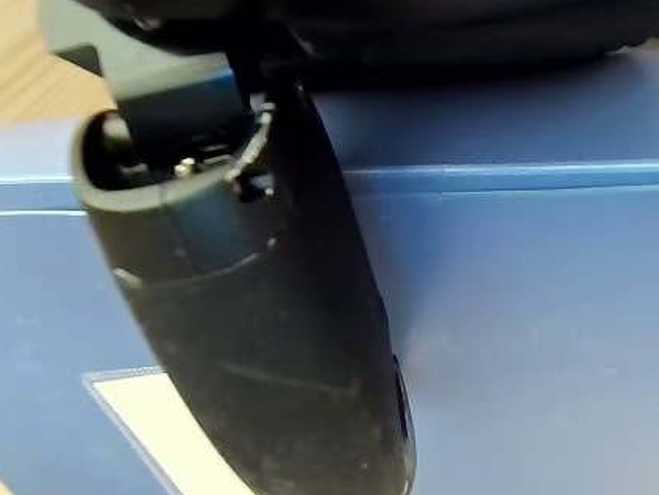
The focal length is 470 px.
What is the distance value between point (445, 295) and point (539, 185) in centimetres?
3.0

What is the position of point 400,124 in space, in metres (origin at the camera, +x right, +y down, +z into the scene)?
(0.013, -0.023, 0.085)

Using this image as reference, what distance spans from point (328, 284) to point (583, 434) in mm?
99

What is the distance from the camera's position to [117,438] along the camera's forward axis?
5.65 inches

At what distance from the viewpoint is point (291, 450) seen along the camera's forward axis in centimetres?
8.3

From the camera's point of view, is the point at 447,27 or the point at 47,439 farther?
the point at 47,439

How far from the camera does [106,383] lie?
0.420 feet

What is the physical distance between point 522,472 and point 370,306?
9.8 centimetres

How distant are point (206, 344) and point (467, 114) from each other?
59 millimetres

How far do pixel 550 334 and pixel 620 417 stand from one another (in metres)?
0.041

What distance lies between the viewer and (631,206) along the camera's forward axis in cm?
7.7

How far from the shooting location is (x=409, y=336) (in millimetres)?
103

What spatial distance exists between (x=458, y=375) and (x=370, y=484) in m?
0.033

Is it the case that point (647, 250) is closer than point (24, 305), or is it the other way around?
point (647, 250)

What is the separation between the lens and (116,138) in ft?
0.219

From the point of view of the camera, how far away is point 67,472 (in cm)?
15.9

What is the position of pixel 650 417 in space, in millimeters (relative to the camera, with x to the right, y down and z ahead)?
(83, 44, 116)

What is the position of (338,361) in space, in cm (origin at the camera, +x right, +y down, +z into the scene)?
(0.1, 1.7, 7.2)

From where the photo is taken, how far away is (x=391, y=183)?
0.263 feet

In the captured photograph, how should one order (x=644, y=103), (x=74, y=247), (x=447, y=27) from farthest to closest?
(x=74, y=247) > (x=644, y=103) > (x=447, y=27)

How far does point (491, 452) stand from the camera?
0.131 metres

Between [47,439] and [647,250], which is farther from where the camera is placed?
[47,439]

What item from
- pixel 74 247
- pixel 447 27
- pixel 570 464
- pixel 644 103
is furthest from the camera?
pixel 570 464
